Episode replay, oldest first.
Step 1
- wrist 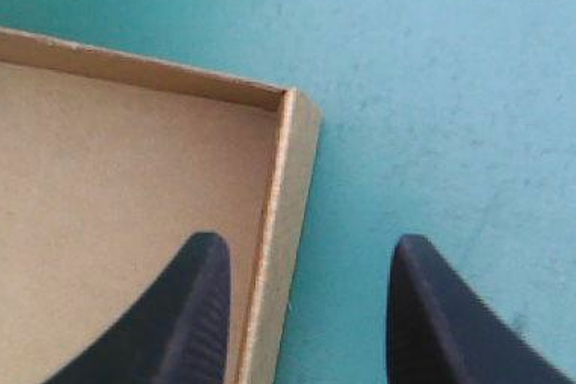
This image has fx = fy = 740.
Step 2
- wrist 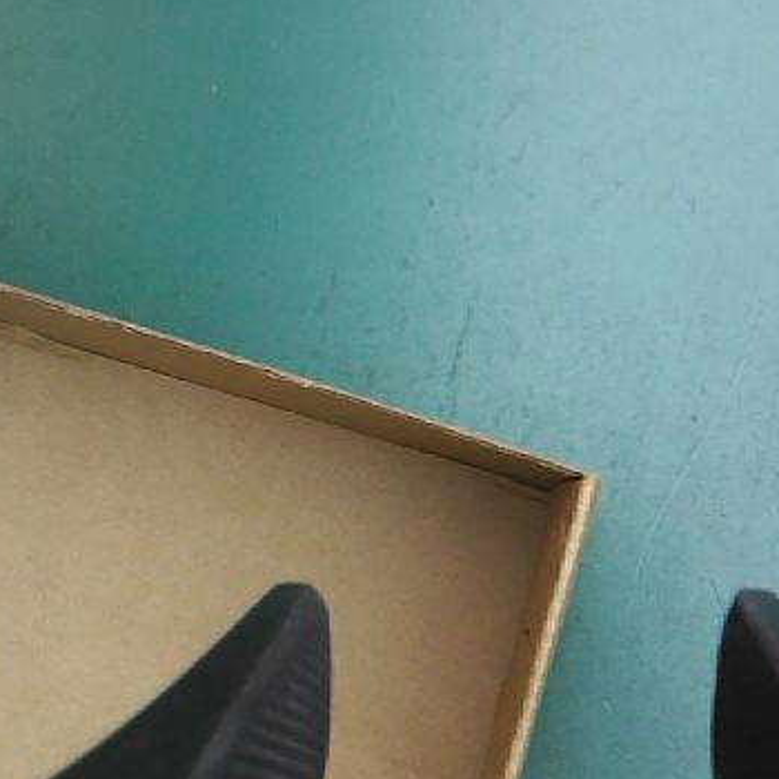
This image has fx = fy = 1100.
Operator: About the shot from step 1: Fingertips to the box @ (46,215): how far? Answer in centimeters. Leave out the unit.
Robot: 23.8
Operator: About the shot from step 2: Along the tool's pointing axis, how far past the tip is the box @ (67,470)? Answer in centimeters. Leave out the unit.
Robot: 21.9
